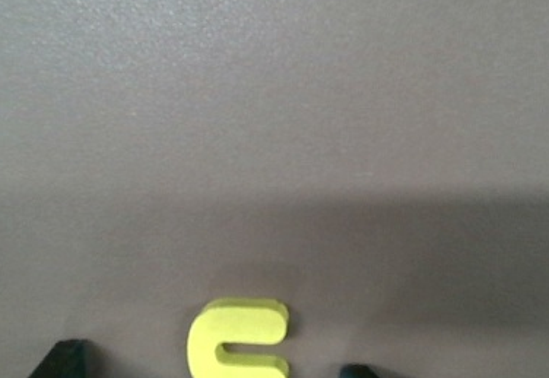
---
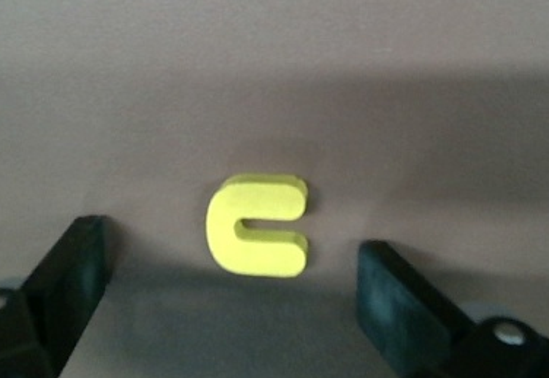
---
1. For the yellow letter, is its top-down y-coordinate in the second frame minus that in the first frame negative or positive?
negative
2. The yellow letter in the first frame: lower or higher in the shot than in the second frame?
lower
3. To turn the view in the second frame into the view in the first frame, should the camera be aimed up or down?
up
